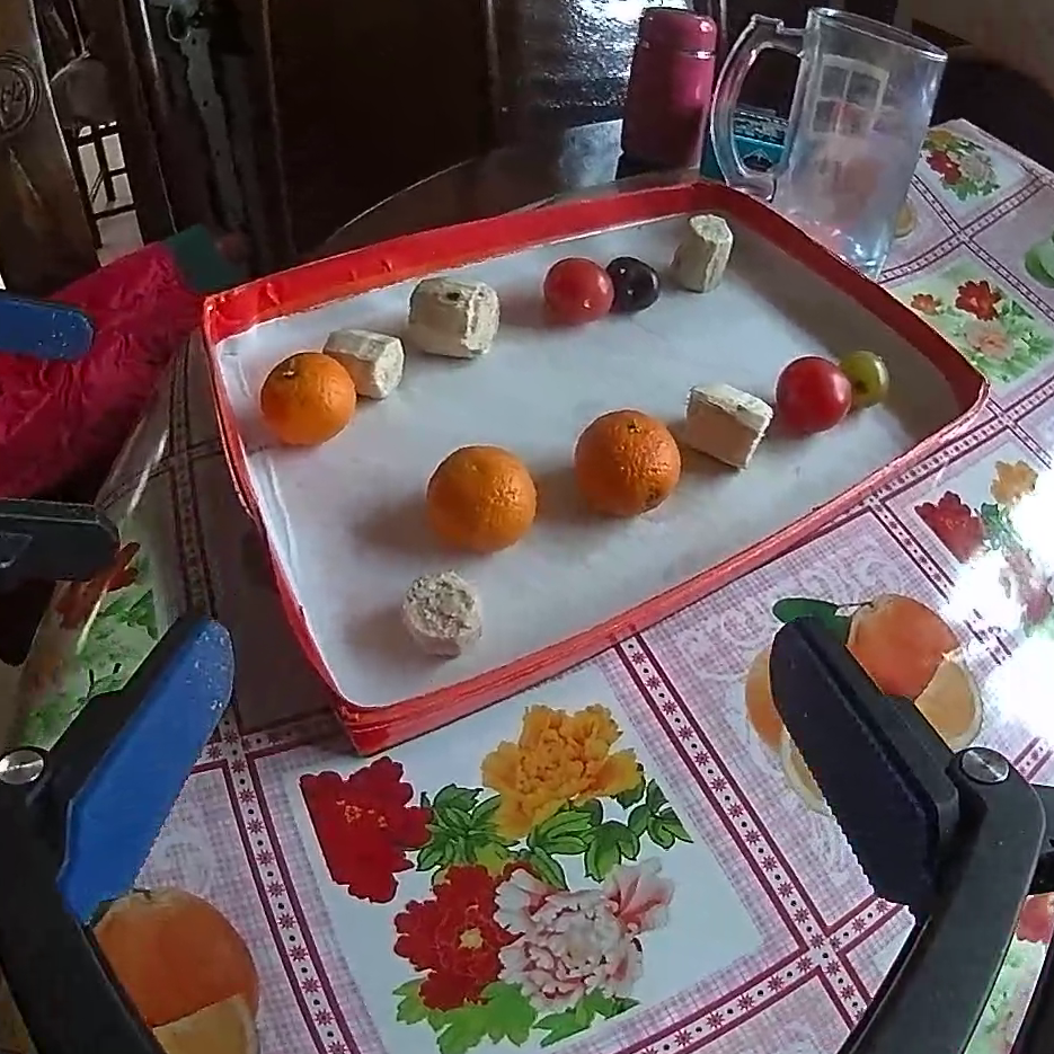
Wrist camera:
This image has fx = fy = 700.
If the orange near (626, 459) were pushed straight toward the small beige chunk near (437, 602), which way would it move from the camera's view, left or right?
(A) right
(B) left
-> B
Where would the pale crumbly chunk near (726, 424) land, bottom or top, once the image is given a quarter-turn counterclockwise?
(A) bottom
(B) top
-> B
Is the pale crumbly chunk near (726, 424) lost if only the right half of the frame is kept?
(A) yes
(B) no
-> B
